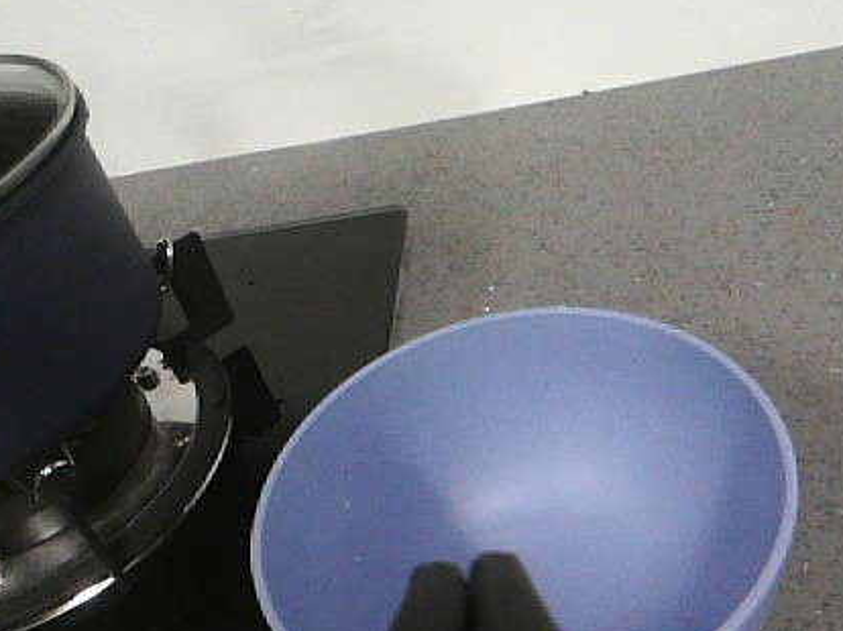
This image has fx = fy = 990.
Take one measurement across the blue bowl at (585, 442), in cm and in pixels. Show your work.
True size ≈ 14.7 cm
Edges: (267, 480), (789, 543)
Size in the image = sqrt((789 - 267)^2 + (543 - 480)^2) = 526 px
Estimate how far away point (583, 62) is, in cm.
59.0
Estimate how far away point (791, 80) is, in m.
0.56
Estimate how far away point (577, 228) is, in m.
0.49
